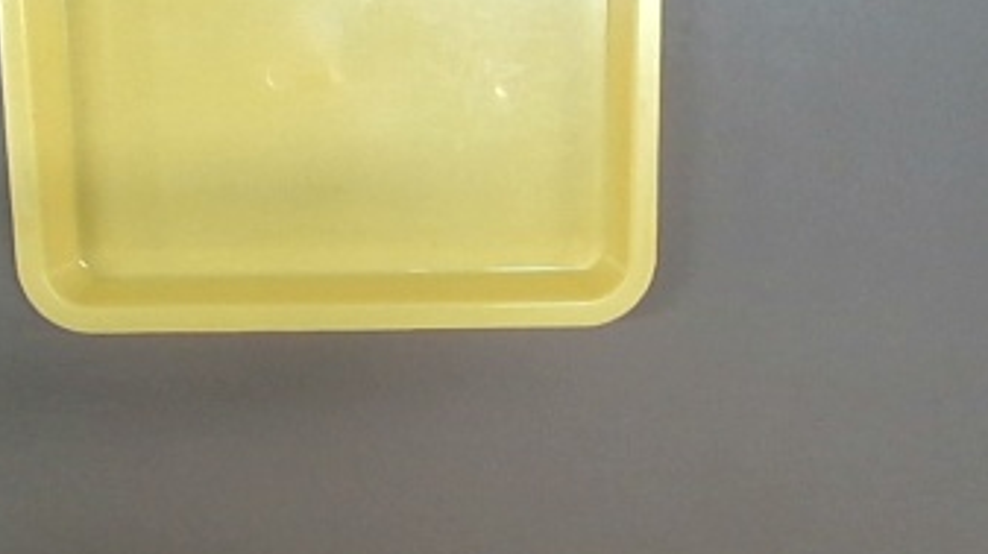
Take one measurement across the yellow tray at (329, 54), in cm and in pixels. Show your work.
Physical size ≈ 32.9 cm
Edge pixels: (4, 68), (658, 68)
Size in the image = 658 - 4 = 654 px
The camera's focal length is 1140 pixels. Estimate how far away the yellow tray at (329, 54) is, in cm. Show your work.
Distance = focal length · physical size / size in the image = 1140 · 32.9 / 654 = 57.3 cm
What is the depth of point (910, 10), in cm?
59.9
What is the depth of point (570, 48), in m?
0.600
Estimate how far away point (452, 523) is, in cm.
64.3
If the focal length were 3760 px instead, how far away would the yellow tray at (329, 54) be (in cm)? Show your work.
Distance = focal length · physical size / size in the image = 3760 · 32.9 / 654 = 189.1 cm
